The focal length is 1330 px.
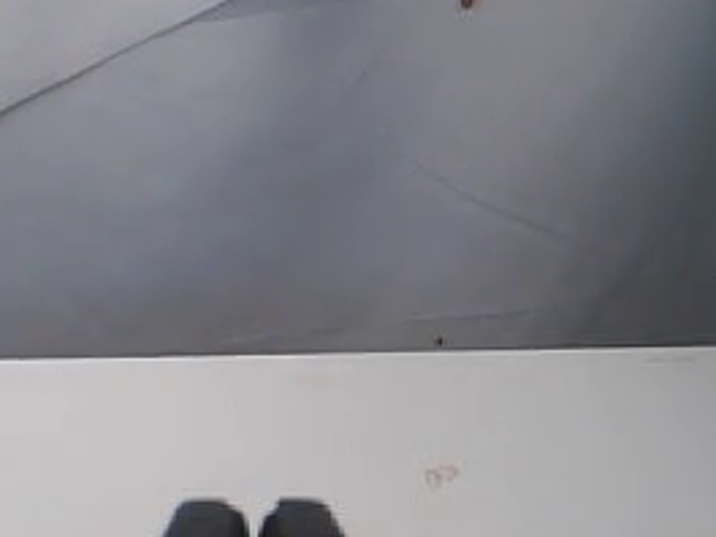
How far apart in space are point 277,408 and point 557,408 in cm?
13.6

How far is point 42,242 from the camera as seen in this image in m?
1.008

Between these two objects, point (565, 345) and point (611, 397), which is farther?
point (565, 345)

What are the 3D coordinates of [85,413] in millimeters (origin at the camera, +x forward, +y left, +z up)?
(658, 136, -73)

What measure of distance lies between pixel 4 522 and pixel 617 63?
1.916ft

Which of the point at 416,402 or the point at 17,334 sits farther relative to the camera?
the point at 17,334

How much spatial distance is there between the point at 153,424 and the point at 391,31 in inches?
16.23

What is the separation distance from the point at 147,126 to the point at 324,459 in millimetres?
429

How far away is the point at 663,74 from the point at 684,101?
0.026 m

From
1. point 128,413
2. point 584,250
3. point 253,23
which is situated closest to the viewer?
point 128,413

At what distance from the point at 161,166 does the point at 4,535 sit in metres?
0.475

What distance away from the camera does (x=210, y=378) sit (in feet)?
2.277

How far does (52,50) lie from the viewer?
0.932 metres

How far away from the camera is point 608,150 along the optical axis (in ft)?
3.272

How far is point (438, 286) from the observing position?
1039mm

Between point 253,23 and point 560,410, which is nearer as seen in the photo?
point 560,410

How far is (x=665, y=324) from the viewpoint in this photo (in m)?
1.055

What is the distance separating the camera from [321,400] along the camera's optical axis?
67.0 cm

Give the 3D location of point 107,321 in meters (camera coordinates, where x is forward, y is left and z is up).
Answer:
(1.042, 0.198, -0.042)

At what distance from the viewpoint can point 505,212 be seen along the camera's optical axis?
3.330 ft

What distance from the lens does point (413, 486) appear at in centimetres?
59.1

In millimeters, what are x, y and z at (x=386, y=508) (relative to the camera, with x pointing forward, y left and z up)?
(574, -12, -103)

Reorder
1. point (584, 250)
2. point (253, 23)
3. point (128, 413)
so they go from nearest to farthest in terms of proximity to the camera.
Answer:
point (128, 413), point (253, 23), point (584, 250)
